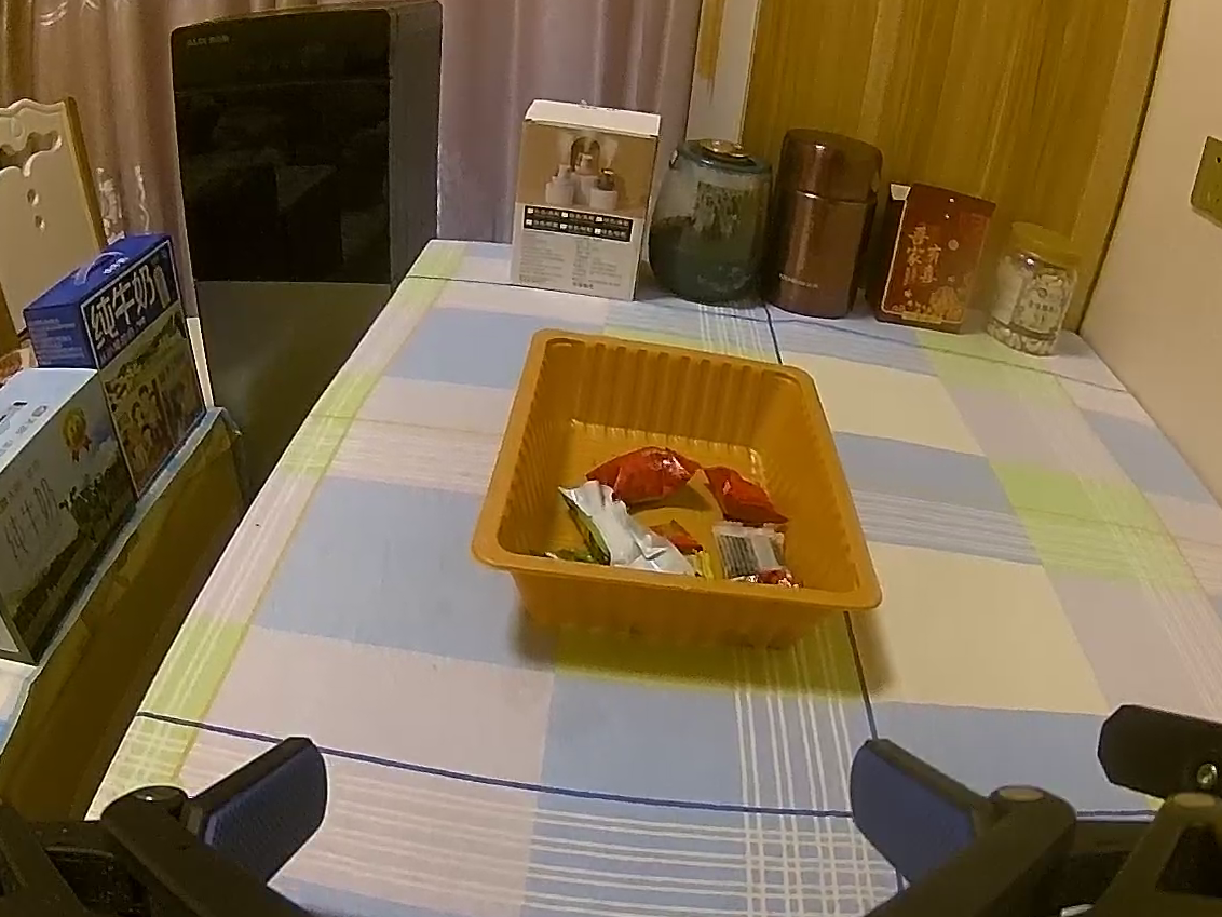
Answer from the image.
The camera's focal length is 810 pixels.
If the two vertical halves of the frame changed places, would the red box @ (936, 258) be found to the left of the centre line? Answer: yes
Viewed upside down, would the silver packet @ (612, 531) look higher in the photo than the dark jar @ (711, 218)? Answer: yes
If y increases upward from the bottom of the image, is the y of the silver packet @ (612, 531) minus the y of the brown canister @ (828, 224) positive or negative? Answer: negative
From the camera's view, which of left or right makes the statement 'the black appliance @ (304, 153) lies to the ___ of the dark jar @ (711, 218)' true? Answer: left
To guard the brown canister @ (828, 224) against a sideways collision with the black appliance @ (304, 153), on which side of the brown canister @ (828, 224) should a bumper go, left or right? Answer: left
If the aim is to nudge the silver packet @ (612, 531) so it ends up further from the brown canister @ (828, 224), should the gripper contact the silver packet @ (612, 531) on its right or left side from the camera's perspective? Answer: right
